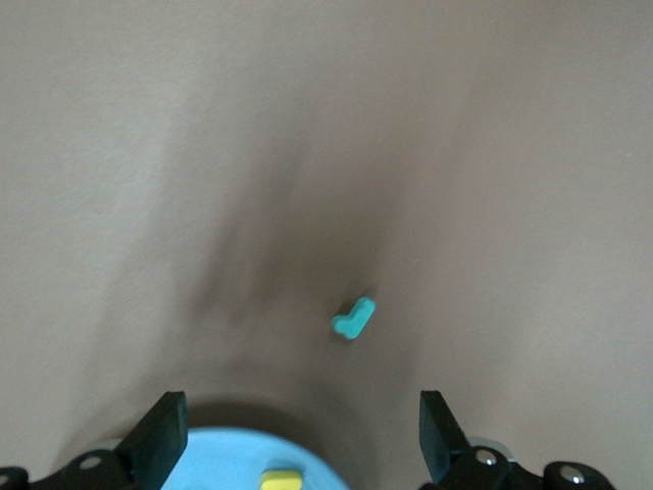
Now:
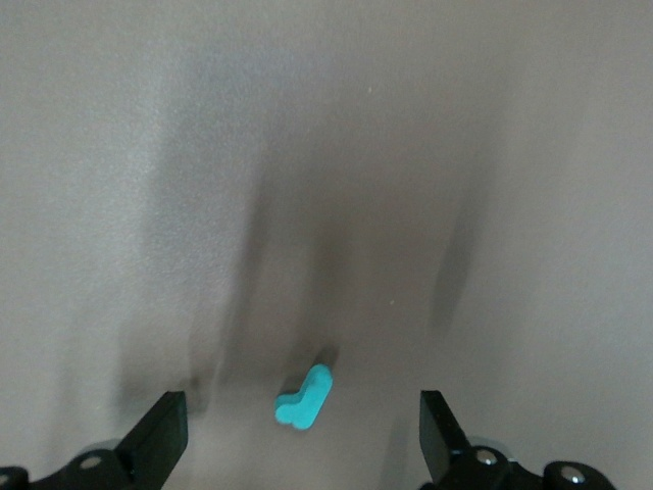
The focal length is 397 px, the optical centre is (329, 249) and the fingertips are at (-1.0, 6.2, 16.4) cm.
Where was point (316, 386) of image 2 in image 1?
[363, 309]
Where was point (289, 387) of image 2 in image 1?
[343, 310]
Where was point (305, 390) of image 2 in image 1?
[356, 312]
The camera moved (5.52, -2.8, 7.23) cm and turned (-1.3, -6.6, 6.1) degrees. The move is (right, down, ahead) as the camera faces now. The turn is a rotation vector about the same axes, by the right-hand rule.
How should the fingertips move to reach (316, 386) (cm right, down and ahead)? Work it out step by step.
In image 1: (363, 309)
Lens distortion: small
With the camera's turn undone = (363, 309) rotated by (1.3, 6.6, -6.1) degrees = (415, 294)
Shift in x = 415 − 316 = 99 px
Pixels from centre = 415 − 329 = 86 px
Depth = (focal length × move right − pixels from centre × move ahead) / shift = (397 × 5.52 − 86 × 7.23) / 99 = (2191.44 − 621.78) / 99 = 1569.66 / 99 = 15.9 cm
Right of the camera = (x − centre x) × depth / focal length = (316 − 329) × 15.9 / 397 = -0.5 cm
Down from the camera = (y − centre y) × depth / focal length = (386 − 249) × 15.9 / 397 = 5.5 cm
From the fingertips = (right, down, depth) − fingertips = (-0.5, 5.5, 15.9) − (-1.0, 6.2, 16.4) = (0.5, -0.7, -0.5) cm
Between the fingers? yes
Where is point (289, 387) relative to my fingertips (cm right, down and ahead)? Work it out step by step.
In image 1: (343, 310)
Lens distortion: small
With the camera's turn undone = (343, 310) rotated by (1.3, 6.6, -6.1) degrees = (395, 297)
Shift in x = 395 − 289 = 106 px
Pixels from centre = 395 − 329 = 66 px
Depth = (focal length × move right − pixels from centre × move ahead) / shift = (397 × 5.52 − 66 × 7.23) / 106 = (2191.44 − 477.18) / 106 = 1714.26 / 106 = 16.2 cm
Right of the camera = (x − centre x) × depth / focal length = (289 − 329) × 16.2 / 397 = -1.6 cm
Down from the camera = (y − centre y) × depth / focal length = (387 − 249) × 16.2 / 397 = 5.6 cm
From the fingertips = (right, down, depth) − fingertips = (-1.6, 5.6, 16.2) − (-1.0, 6.2, 16.4) = (-0.6, -0.6, -0.2) cm
Between the fingers? yes
